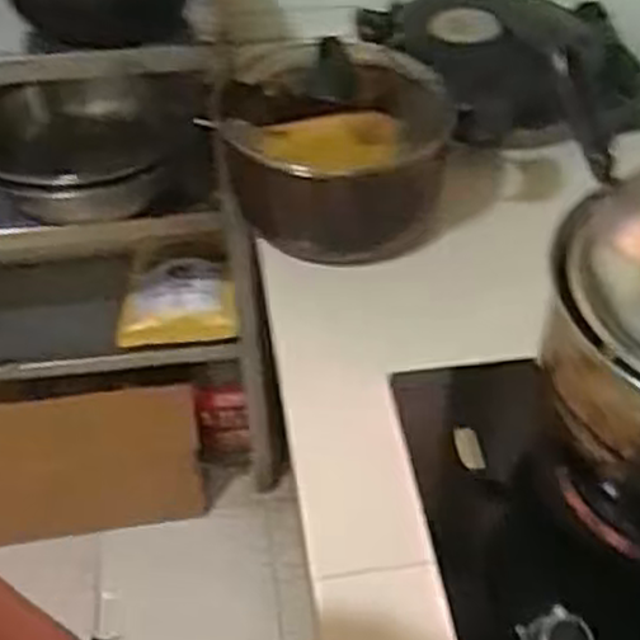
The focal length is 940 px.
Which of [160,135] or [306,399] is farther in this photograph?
[160,135]

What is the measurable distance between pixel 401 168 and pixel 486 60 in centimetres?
27.4

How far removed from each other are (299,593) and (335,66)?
816 mm

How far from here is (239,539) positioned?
153.7 cm

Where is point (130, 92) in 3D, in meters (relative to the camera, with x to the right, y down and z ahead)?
(-0.236, -0.283, 1.227)

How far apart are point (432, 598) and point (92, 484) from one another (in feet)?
3.045

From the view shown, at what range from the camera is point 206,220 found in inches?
47.42

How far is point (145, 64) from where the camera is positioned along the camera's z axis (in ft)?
3.489

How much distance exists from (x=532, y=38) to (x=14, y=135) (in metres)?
0.656

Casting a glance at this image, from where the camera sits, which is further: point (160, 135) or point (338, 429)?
point (160, 135)

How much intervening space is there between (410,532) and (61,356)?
2.519 ft

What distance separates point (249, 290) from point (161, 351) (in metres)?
0.160

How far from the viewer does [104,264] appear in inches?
60.56

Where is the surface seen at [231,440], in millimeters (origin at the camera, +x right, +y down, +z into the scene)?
(-146, 205, 1586)

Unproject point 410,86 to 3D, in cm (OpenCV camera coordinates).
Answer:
(10.3, -25.5, 106.4)

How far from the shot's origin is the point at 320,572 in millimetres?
764

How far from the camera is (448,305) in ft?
3.574

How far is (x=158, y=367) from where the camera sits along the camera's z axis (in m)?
1.389

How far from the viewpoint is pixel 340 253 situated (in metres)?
1.003

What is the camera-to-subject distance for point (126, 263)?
1541mm
